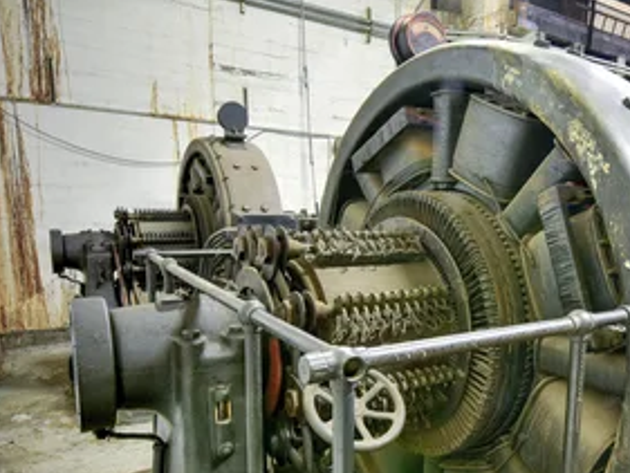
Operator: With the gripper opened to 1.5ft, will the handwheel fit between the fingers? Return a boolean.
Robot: true
